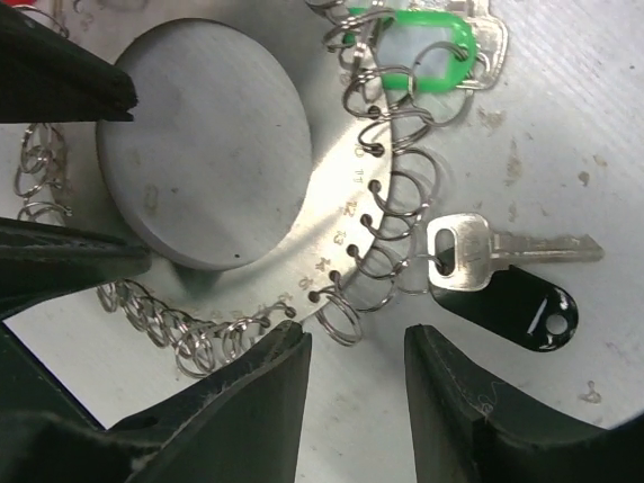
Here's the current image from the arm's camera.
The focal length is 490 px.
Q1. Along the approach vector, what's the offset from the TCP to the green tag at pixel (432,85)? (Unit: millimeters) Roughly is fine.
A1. about 56 millimeters

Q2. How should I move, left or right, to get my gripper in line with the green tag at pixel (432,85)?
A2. right

